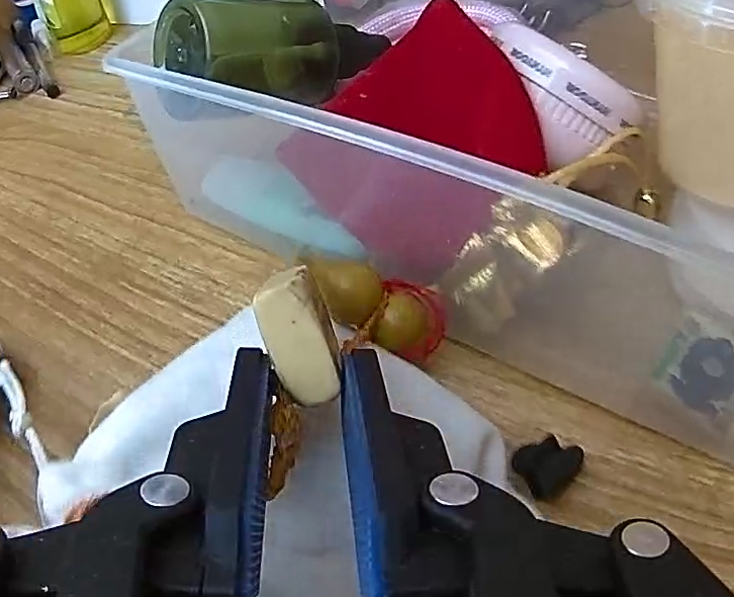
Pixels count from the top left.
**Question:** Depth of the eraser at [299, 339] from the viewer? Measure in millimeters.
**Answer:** about 120 millimeters

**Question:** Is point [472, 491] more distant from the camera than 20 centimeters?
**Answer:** no

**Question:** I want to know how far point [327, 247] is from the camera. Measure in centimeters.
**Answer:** about 19.4 centimeters

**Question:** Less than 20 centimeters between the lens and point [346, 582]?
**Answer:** yes

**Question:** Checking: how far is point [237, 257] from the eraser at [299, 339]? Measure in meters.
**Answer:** about 0.109 meters

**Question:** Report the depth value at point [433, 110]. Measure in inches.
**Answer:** about 7.1 inches

